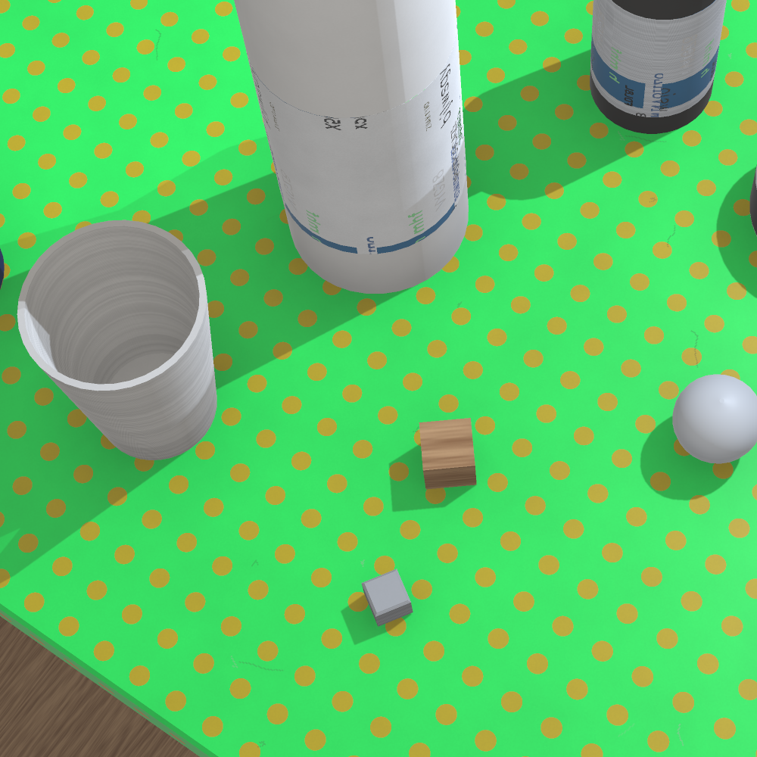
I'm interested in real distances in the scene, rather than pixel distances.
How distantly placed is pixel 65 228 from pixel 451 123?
22.4cm

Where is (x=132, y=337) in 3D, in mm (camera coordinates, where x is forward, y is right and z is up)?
(863, -115, 19)

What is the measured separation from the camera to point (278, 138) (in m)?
0.790

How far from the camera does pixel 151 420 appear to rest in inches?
31.65

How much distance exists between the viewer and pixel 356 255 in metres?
0.853

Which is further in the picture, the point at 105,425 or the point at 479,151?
the point at 479,151

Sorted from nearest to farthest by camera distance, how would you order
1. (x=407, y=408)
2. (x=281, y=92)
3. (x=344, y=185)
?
(x=281, y=92)
(x=344, y=185)
(x=407, y=408)

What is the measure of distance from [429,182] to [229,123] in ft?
0.526

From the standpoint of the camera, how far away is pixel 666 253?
0.884 m

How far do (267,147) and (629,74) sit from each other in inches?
7.25

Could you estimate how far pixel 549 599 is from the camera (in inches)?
32.17

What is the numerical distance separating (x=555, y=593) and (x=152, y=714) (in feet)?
0.606

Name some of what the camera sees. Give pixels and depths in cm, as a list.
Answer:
- cube (447, 453): 82.5 cm
- ball (716, 418): 80.6 cm

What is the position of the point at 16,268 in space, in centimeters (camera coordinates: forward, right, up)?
(90.8, -17.8, 5.4)

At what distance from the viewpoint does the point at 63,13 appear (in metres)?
0.970

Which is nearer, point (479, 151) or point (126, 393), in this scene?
point (126, 393)

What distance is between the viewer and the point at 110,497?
0.853 metres

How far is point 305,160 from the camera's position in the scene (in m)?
0.788
